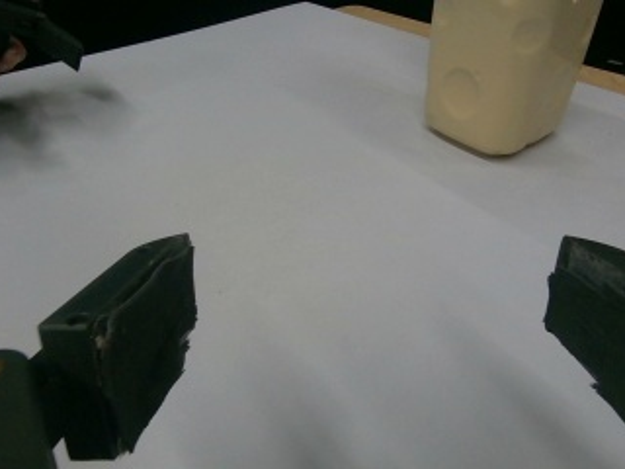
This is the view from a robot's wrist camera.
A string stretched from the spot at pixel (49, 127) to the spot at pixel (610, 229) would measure 17.1 inches.
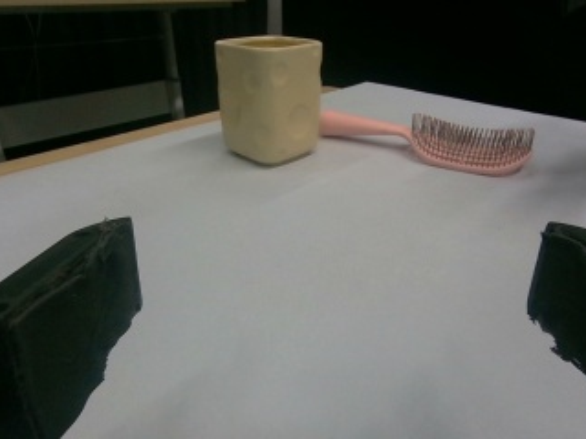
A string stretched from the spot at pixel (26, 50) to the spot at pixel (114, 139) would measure 53.3 inches.
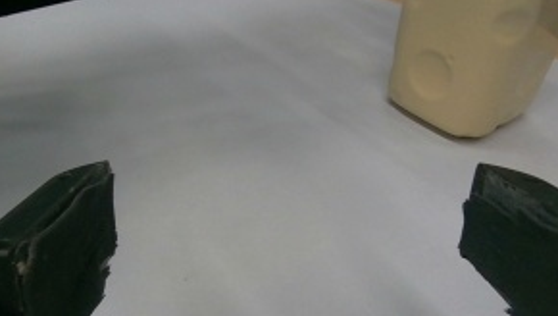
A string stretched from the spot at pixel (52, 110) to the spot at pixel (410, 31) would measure 10.8 inches.
